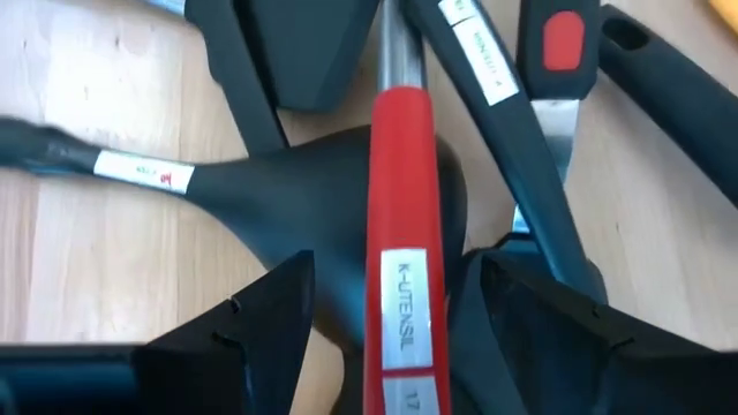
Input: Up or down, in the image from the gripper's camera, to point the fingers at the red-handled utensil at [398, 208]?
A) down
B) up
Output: B) up
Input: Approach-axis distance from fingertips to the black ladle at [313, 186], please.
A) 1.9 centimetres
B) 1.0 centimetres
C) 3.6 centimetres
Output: C) 3.6 centimetres
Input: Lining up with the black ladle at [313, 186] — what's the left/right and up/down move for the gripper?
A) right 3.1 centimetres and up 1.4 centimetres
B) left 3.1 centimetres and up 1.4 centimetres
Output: B) left 3.1 centimetres and up 1.4 centimetres
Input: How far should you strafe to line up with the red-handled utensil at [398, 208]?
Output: Left 0.2 centimetres
